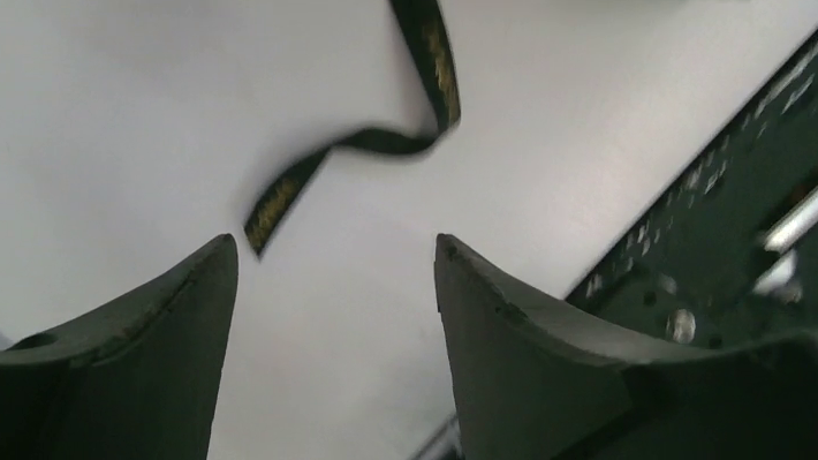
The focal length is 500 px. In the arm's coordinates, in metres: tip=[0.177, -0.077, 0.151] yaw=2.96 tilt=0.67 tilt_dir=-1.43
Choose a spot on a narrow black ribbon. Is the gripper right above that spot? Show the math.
Narrow black ribbon: pixel (424, 36)
Going straight down, the gripper lands at: (399, 155)
Offset right in the picture ≈ 0.013 m
Offset up in the picture ≈ 0.066 m
Picture right, in the arm's axes = (cos(yaw), sin(yaw)) = (cos(2.96), sin(2.96)) = (-0.984, 0.181)
Picture up, in the arm's axes = (-sin(yaw), cos(yaw)) = (-0.181, -0.984)
Move = offset right · picture right + offset up · picture up = 0.013 · (-0.984, 0.181) + 0.066 · (-0.181, -0.984) = (-0.025, -0.063) m
New position = tip + move = (0.177, -0.077) + (-0.025, -0.063) = (0.152, -0.140) m
Length of the move = √((-0.025)² + (-0.063)²) = 0.068 m
Lined up (within 0.02 m)? 0.068 ≥ 0.02, so no
